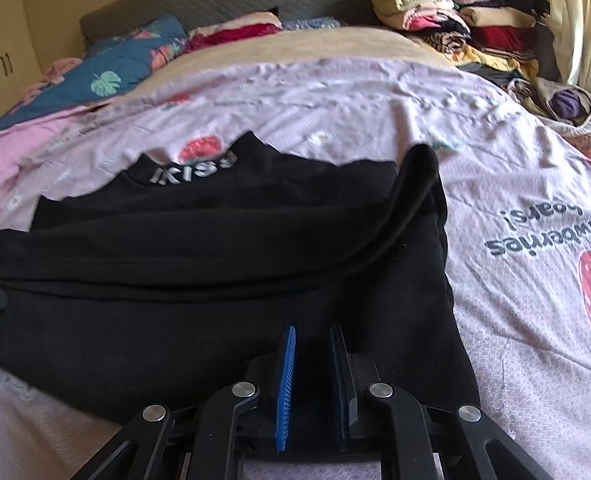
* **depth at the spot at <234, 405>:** 66 mm
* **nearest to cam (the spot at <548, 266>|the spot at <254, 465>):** The spot at <254, 465>
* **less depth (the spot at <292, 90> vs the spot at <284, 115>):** The spot at <284, 115>
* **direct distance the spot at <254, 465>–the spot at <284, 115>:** 377 mm
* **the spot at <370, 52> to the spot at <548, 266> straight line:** 794 mm
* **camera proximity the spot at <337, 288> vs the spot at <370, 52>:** The spot at <337, 288>
